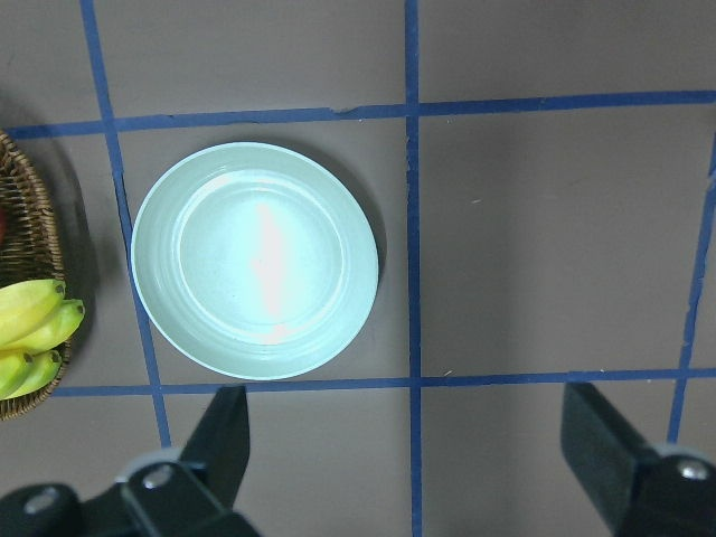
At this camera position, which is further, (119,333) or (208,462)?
(119,333)

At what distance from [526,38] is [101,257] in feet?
1.266

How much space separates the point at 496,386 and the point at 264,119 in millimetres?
306

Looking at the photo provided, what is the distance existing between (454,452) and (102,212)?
0.381 meters

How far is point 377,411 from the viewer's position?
1.593 feet

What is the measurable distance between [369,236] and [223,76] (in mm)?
166

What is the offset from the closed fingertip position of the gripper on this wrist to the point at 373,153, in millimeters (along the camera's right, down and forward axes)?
(-6, -129, 257)

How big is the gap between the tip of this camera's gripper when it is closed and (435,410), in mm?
342

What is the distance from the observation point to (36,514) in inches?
3.51

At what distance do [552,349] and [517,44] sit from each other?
0.839 feet

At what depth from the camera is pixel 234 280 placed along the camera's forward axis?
1.454ft

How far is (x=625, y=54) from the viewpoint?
391 mm

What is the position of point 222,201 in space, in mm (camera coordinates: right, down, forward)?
(-117, -53, 423)

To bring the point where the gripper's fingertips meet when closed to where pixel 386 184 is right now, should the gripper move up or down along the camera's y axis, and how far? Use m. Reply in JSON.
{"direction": "up", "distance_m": 0.106}

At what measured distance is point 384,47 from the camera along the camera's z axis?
392mm

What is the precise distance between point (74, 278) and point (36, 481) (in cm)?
22.8

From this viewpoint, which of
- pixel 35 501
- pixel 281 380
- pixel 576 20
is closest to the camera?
pixel 35 501

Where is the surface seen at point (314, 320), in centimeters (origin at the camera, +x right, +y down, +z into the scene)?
(-4.5, 4.6, 45.0)

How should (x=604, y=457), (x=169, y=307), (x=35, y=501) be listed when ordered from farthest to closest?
(x=169, y=307) > (x=604, y=457) > (x=35, y=501)

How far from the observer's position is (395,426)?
49.0cm

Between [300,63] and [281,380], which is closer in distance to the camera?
[300,63]

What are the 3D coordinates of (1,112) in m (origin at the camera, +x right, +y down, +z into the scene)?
(-0.289, -0.122, 0.412)

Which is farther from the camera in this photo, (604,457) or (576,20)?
(576,20)

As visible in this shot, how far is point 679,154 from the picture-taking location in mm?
412

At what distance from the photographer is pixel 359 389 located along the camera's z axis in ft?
1.573

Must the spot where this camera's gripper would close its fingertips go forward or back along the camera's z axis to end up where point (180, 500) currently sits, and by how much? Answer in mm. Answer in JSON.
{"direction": "back", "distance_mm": 68}

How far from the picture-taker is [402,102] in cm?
40.4
